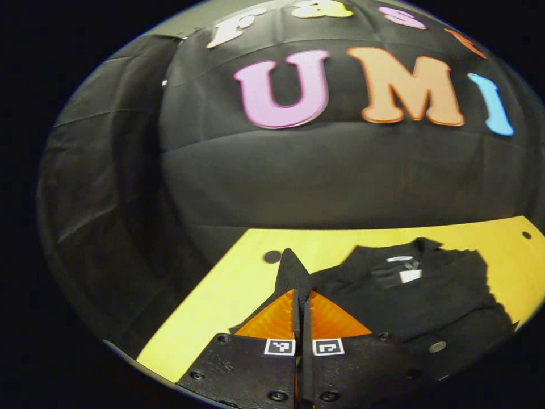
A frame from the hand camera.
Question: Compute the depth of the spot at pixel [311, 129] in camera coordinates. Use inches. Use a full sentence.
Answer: Along the camera's viewing axis, the spot at pixel [311, 129] is 16.9 in out.

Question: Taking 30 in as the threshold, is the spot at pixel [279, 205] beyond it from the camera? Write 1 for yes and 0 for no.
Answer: 0

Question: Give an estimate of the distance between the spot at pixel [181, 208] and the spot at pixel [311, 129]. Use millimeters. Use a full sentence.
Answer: From the spot at pixel [181, 208] to the spot at pixel [311, 129] it is 595 mm.

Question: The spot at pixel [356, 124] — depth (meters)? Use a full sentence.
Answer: The depth of the spot at pixel [356, 124] is 0.386 m.

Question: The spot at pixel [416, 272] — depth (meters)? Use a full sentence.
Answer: Along the camera's viewing axis, the spot at pixel [416, 272] is 0.257 m out.

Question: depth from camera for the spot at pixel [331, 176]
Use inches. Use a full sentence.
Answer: Measured from the camera, the spot at pixel [331, 176] is 18.3 in away.

